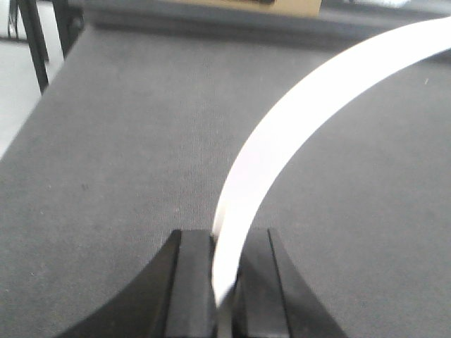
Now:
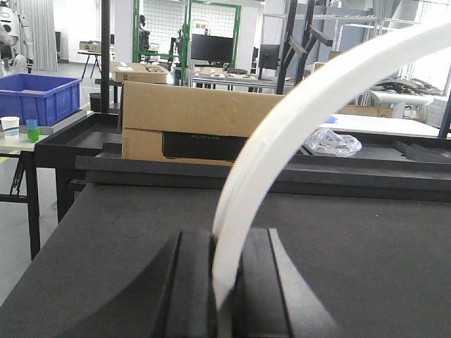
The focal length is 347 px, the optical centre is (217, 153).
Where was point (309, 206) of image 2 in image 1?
hidden
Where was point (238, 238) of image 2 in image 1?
moved
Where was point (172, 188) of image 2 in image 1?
[186, 38]
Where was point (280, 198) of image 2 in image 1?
[313, 56]
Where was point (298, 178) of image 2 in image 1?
[339, 32]
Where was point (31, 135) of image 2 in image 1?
out of view
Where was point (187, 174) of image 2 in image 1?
[204, 21]
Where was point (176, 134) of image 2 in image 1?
out of view
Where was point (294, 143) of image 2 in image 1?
moved
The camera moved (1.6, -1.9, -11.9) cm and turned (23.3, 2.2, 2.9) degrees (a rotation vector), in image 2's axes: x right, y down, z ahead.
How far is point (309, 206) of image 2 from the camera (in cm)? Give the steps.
Match in image 1: hidden, so can't triangulate
Estimated depth ≈ 96.6 cm
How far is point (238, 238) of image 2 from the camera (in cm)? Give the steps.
Match in image 1: it moved, so can't triangulate
Estimated depth ≈ 8.6 cm
